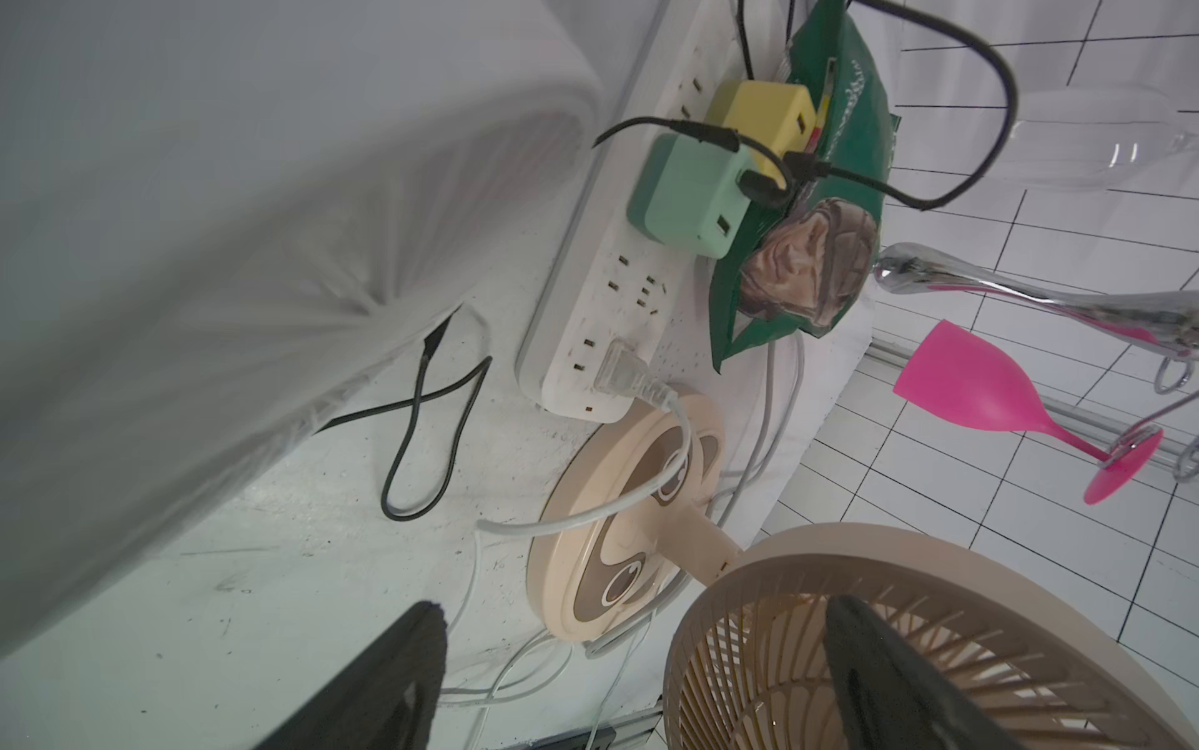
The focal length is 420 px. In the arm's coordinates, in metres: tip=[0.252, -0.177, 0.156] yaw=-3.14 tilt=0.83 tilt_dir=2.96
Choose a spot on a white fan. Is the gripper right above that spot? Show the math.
White fan: at (268, 167)
Spot straight below the gripper: (371, 373)
Error right in the image ≈ -0.006 m
Error up in the image ≈ 0.072 m
Image right, in the arm's axes = (cos(yaw), sin(yaw)) = (cos(-3.14), sin(-3.14)) = (-1.000, -0.002)
Image up, in the arm's axes = (-sin(yaw), cos(yaw)) = (0.002, -1.000)
Move = error right × image right + error up × image up = -0.006 × (-1.000, -0.002) + 0.072 × (0.002, -1.000) = (0.006, -0.072) m
New position = tip + move = (0.252, -0.177) + (0.006, -0.072) = (0.258, -0.249) m
Distance to move = √(0.006² + (-0.072)²) = 0.072 m
Lined up (within 0.02 m)? 0.072 ≥ 0.02, so no
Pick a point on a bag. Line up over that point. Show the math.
Bag: at (789, 277)
Spot straight below the gripper: (371, 373)
Error right in the image ≈ 0.190 m
Error up in the image ≈ 0.005 m
Image right, in the arm's axes = (cos(yaw), sin(yaw)) = (cos(-3.14), sin(-3.14)) = (-1.000, -0.002)
Image up, in the arm's axes = (-sin(yaw), cos(yaw)) = (0.002, -1.000)
Move = error right × image right + error up × image up = 0.190 × (-1.000, -0.002) + 0.005 × (0.002, -1.000) = (-0.190, -0.005) m
New position = tip + move = (0.252, -0.177) + (-0.190, -0.005) = (0.062, -0.182) m
Distance to move = √((-0.190)² + (-0.005)²) = 0.190 m
Lined up already (within 0.02 m)? 0.190 ≥ 0.02, so no
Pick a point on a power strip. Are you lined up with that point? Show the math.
Power strip: at (609, 295)
Spot straight below the gripper: (371, 373)
Error right in the image ≈ 0.109 m
Error up in the image ≈ 0.005 m
Image right, in the arm's axes = (cos(yaw), sin(yaw)) = (cos(-3.14), sin(-3.14)) = (-1.000, -0.002)
Image up, in the arm's axes = (-sin(yaw), cos(yaw)) = (0.002, -1.000)
Move = error right × image right + error up × image up = 0.109 × (-1.000, -0.002) + 0.005 × (0.002, -1.000) = (-0.109, -0.005) m
New position = tip + move = (0.252, -0.177) + (-0.109, -0.005) = (0.143, -0.182) m
Distance to move = √((-0.109)² + (-0.005)²) = 0.109 m
Lined up (within 0.02 m)? 0.109 ≥ 0.02, so no
